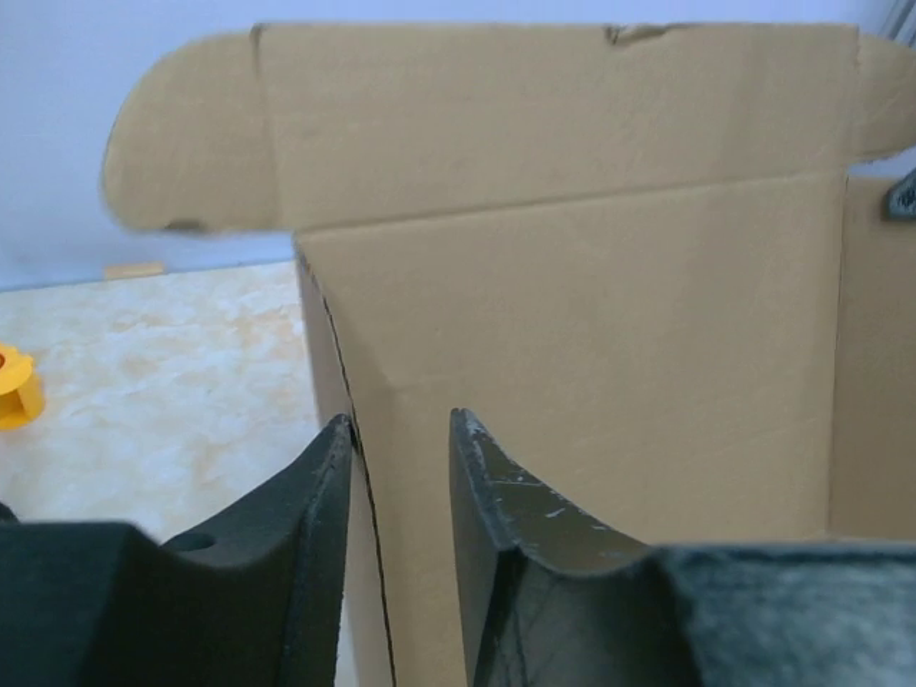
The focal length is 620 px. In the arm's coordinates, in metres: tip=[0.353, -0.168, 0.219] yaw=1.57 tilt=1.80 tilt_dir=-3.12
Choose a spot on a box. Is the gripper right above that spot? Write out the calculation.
Box: pixel (610, 268)
Where the gripper would land: below the picture
Error right in the picture ≈ 0.078 m
Error up in the picture ≈ 0.094 m
Picture right, in the arm's axes = (cos(yaw), sin(yaw)) = (cos(1.57), sin(1.57)) = (0.001, 1.000)
Picture up, in the arm's axes = (-sin(yaw), cos(yaw)) = (-1.000, 0.001)
Move = error right × picture right + error up × picture up = 0.078 × (0.001, 1.000) + 0.094 × (-1.000, 0.001) = (-0.094, 0.078) m
Target = tip + move = (0.353, -0.168) + (-0.094, 0.078) = (0.259, -0.090) m
Distance to move = √((-0.094)² + 0.078²) = 0.122 m
Lined up (within 0.02 m)? 0.122 ≥ 0.02, so no
